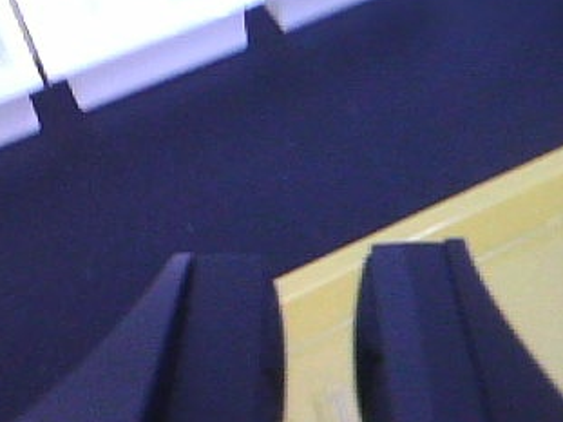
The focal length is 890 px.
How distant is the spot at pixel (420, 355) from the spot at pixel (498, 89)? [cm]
52.1 centimeters.
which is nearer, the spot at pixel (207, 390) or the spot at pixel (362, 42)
The spot at pixel (207, 390).
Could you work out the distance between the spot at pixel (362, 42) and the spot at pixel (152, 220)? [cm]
20.2 centimeters.
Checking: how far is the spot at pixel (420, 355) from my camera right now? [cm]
9.4 centimeters.
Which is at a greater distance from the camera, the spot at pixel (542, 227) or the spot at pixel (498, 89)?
The spot at pixel (498, 89).
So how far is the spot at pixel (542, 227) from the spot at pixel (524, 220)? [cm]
1.4 centimeters.
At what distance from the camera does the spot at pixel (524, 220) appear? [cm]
50.4 centimeters.
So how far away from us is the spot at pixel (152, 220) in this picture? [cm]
55.9 centimeters.
